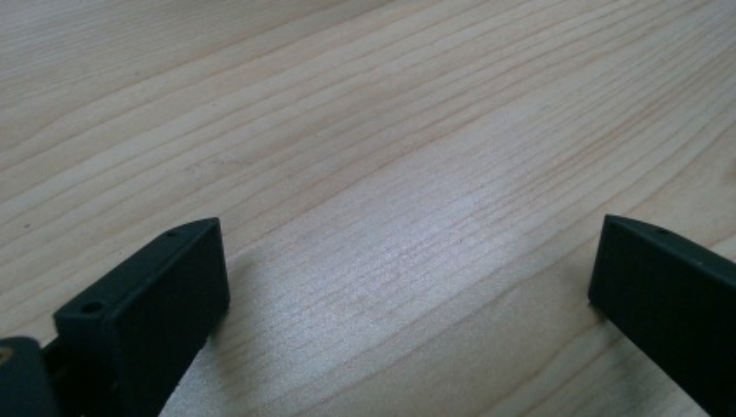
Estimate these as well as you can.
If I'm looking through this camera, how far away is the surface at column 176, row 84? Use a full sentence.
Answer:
Along the camera's viewing axis, the surface at column 176, row 84 is 15.3 cm out.
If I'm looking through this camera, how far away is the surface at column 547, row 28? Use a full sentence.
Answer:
Along the camera's viewing axis, the surface at column 547, row 28 is 16.7 cm out.
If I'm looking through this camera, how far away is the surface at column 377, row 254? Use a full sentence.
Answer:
Along the camera's viewing axis, the surface at column 377, row 254 is 11.8 cm out.
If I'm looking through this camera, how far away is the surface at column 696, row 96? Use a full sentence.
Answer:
Along the camera's viewing axis, the surface at column 696, row 96 is 14.8 cm out.
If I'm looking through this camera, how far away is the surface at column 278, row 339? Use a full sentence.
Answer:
Along the camera's viewing axis, the surface at column 278, row 339 is 10.7 cm out.
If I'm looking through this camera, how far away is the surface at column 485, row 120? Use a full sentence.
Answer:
Along the camera's viewing axis, the surface at column 485, row 120 is 14.3 cm out.
